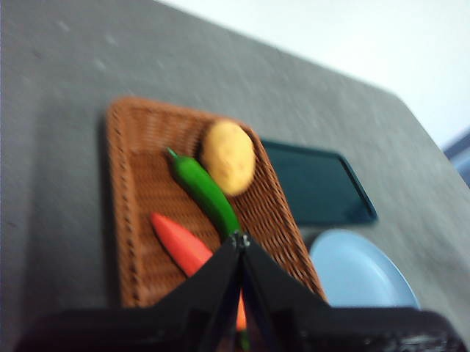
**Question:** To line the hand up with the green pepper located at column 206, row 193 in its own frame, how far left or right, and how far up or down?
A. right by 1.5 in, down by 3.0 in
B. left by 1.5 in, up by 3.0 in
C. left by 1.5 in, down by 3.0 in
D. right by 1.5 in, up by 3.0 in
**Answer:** C.

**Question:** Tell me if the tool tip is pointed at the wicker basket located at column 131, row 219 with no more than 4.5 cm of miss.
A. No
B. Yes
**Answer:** A.

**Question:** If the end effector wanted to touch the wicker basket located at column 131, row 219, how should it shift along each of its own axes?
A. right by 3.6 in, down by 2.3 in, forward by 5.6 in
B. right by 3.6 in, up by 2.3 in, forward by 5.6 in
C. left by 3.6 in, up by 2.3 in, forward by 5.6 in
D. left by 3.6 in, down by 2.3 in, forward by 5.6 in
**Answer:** D.

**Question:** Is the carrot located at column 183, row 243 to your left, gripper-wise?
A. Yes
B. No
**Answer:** A.

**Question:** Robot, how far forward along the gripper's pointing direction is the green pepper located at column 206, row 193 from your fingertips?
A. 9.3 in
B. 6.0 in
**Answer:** A.

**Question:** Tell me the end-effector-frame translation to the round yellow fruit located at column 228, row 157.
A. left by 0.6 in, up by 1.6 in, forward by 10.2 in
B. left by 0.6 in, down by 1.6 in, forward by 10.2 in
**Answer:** B.

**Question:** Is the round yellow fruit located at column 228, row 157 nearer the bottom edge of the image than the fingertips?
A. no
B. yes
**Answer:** A.

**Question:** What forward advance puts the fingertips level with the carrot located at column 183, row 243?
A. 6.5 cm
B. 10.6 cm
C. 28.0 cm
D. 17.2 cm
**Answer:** D.

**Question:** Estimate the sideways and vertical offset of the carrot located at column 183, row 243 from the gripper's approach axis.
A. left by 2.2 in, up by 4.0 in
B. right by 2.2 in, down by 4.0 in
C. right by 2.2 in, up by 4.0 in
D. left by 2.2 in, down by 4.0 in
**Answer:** D.

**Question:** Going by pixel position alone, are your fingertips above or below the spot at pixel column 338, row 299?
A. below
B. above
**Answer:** B.

